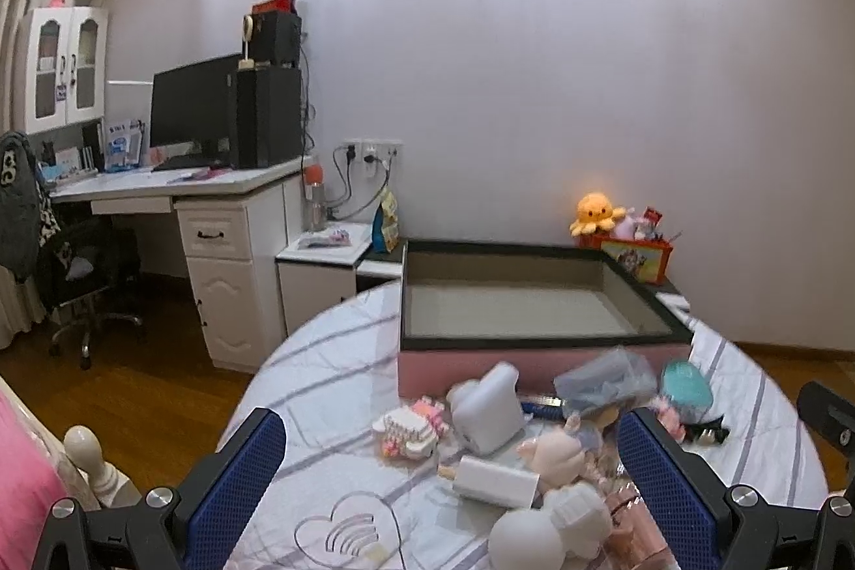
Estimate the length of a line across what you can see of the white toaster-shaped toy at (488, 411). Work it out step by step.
Actual size ≈ 5.1 cm
Opposite edges: (454, 430), (517, 397)
Apparent size = sqrt((517 - 454)^2 + (430 - 397)^2) = 71 px
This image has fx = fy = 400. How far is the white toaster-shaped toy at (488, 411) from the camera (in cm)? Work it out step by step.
Distance = focal length * actual size / apparent size = 400 * 5.1 / 71 = 28.7 cm
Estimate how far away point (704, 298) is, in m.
1.60
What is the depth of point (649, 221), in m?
1.44
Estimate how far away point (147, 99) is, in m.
1.48
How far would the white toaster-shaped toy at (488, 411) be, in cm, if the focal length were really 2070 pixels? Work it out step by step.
Distance = focal length * actual size / apparent size = 2070 * 5.1 / 71 = 148.7 cm
